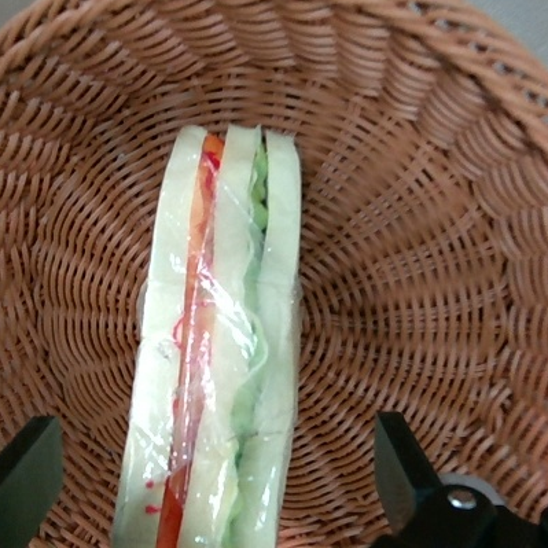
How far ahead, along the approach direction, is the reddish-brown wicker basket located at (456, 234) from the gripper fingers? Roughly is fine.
about 6 cm
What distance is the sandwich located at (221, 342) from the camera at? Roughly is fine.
about 17 cm
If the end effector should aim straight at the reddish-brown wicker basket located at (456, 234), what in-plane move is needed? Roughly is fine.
10 cm right; 4 cm up
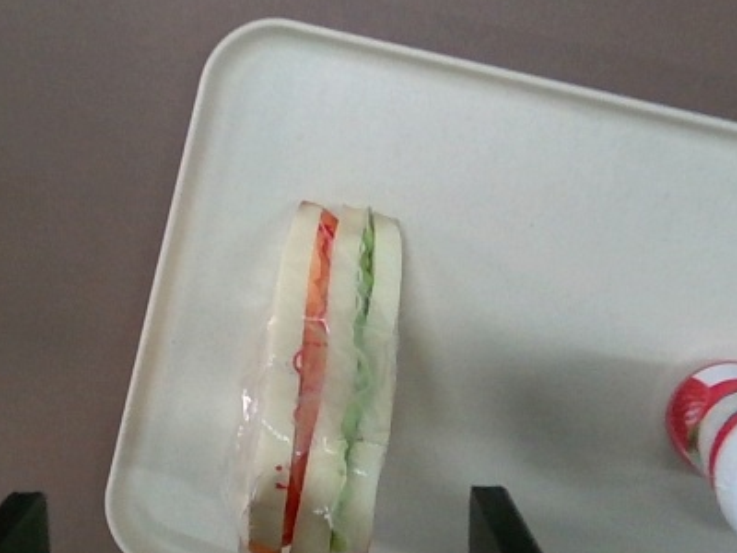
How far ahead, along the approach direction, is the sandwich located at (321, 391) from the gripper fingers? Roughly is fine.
about 8 cm
